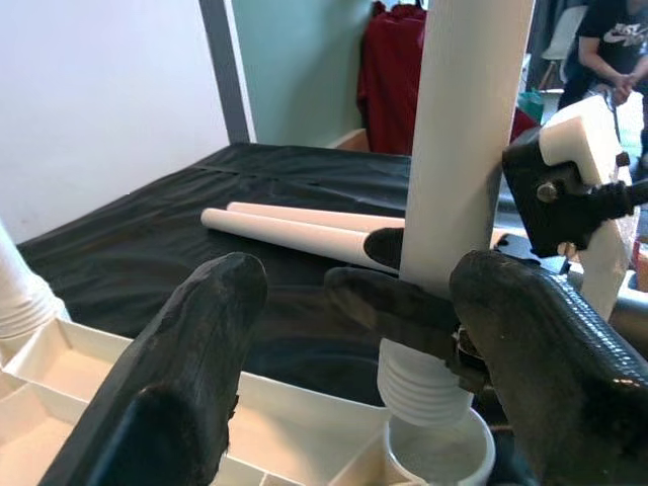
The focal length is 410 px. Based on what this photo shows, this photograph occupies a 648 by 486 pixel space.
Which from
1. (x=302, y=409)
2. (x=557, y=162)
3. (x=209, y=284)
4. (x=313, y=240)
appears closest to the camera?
(x=209, y=284)

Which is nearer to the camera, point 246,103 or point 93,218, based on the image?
point 93,218

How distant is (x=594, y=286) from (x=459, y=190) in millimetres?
54

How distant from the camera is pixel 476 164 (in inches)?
5.48

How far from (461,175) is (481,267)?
0.199 ft

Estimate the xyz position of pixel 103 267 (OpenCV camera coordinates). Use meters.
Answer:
(-0.301, 0.033, 0.544)

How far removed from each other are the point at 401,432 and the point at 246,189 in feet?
2.077

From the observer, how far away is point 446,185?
0.144 metres

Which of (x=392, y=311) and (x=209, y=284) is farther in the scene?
(x=392, y=311)

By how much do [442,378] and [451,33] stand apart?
0.134m

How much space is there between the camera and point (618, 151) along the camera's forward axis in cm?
14.9

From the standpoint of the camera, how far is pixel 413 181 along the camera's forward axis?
6.11 inches

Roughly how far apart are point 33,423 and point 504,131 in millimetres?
323

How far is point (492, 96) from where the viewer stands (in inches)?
5.18

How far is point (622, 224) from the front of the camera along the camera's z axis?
0.418 feet

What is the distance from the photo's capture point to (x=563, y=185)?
12.7cm

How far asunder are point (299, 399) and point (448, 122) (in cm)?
19.9

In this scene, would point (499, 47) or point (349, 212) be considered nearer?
point (499, 47)

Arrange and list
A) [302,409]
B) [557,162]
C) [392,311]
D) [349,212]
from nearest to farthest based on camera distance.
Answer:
[557,162], [392,311], [302,409], [349,212]

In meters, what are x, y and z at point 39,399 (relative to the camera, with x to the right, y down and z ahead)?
(-0.193, 0.104, 0.271)

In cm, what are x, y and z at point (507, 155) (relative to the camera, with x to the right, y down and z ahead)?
(5.9, -2.9, 13.7)

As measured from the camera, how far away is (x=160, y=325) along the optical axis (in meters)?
0.067

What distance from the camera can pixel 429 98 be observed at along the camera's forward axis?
0.459ft
